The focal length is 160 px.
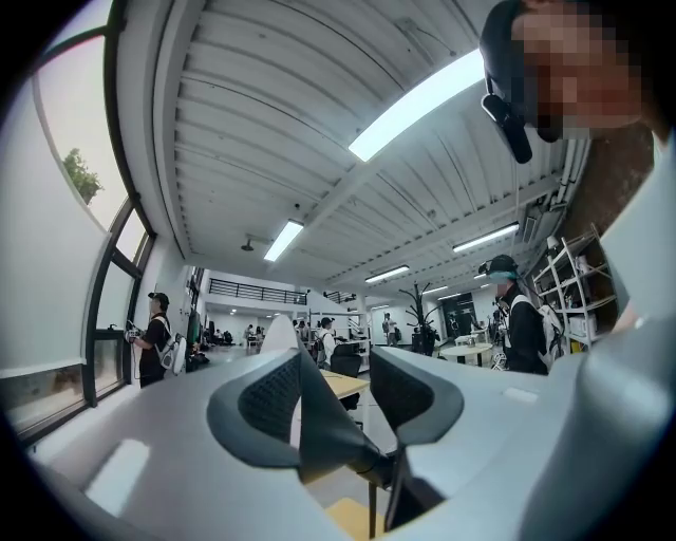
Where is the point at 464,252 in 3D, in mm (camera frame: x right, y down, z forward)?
(3192, -465, 3436)

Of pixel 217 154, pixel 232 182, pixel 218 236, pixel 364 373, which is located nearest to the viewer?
pixel 217 154

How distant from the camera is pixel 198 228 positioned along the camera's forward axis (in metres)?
2.196

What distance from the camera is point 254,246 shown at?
2.901m

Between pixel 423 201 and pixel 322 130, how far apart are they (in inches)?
62.32

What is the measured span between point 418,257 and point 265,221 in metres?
3.390

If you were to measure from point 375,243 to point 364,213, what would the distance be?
926mm

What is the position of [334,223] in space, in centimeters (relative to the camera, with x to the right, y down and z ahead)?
(-6.6, -73.6, 244.5)

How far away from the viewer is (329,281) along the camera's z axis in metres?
4.681

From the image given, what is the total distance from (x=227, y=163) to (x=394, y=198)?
201.3 cm

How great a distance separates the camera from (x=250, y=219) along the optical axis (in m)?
2.166

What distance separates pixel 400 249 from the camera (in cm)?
317.3

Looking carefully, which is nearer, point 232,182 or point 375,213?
point 232,182

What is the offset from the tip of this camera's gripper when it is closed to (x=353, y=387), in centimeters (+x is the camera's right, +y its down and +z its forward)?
(14.8, 118.3, 135.1)

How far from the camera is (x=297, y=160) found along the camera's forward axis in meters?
1.388

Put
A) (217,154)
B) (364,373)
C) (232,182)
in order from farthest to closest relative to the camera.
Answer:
(364,373) → (232,182) → (217,154)

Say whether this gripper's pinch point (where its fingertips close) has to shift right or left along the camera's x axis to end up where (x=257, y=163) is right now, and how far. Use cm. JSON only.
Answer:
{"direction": "left", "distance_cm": 84.7}

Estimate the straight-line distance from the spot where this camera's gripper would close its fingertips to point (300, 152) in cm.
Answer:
173.8

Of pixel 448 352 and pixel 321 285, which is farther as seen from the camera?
pixel 321 285

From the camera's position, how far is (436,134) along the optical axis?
3.576 ft

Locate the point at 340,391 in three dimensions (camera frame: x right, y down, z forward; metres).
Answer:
(0.021, 1.201, 1.358)

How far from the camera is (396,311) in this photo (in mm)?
4349

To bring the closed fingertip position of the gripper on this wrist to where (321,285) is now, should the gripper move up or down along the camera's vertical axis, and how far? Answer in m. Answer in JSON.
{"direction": "down", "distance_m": 0.403}

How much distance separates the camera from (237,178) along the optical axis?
1488mm

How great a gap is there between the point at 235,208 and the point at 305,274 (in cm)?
277.2

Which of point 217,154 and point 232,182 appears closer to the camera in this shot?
point 217,154

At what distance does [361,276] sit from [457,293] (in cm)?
323.8
